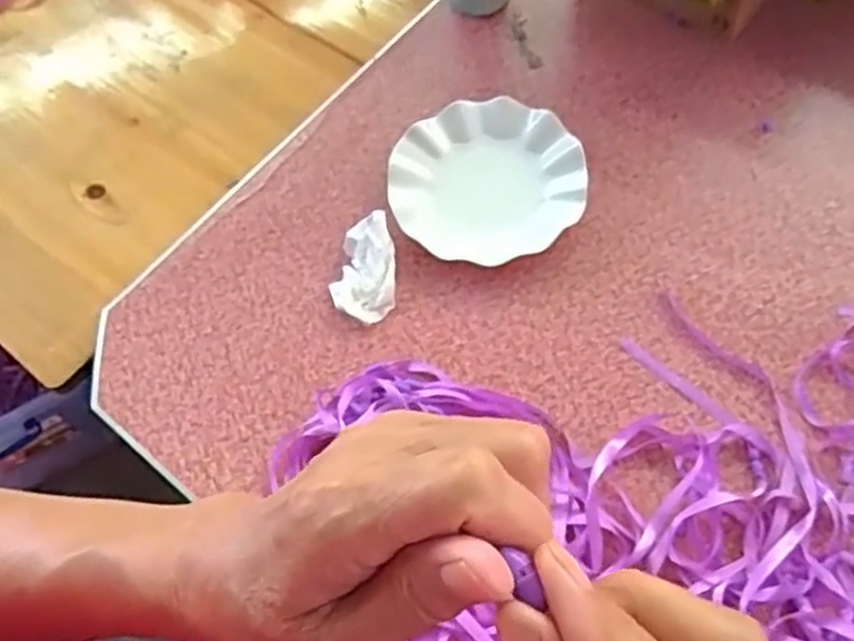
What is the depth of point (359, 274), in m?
0.70
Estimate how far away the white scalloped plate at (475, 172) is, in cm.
74.1
